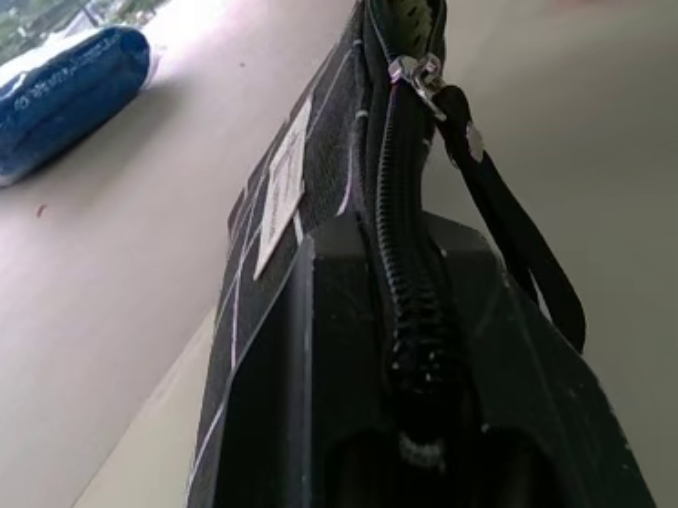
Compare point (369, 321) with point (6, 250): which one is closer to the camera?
point (369, 321)
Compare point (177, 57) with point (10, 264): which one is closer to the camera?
point (10, 264)
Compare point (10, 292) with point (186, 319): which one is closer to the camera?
point (186, 319)
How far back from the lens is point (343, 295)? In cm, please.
7.3
